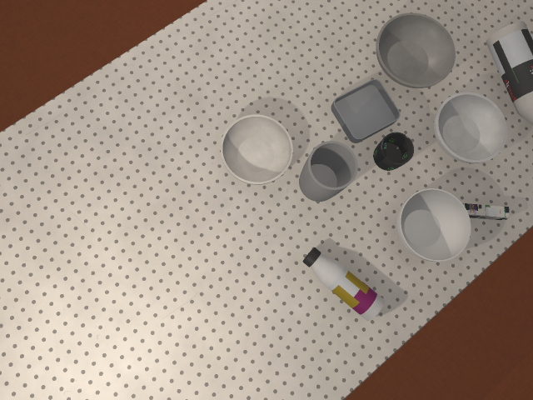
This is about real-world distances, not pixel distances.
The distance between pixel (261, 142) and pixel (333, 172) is 13cm.
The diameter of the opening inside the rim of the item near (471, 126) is 12cm.
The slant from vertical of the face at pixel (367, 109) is 90 deg.
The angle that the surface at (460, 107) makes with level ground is 38 deg.
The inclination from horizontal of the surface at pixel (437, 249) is 44 deg.
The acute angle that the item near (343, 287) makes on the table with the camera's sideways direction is 39 deg.
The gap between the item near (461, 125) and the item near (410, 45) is 3cm.
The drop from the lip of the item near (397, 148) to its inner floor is 4cm.
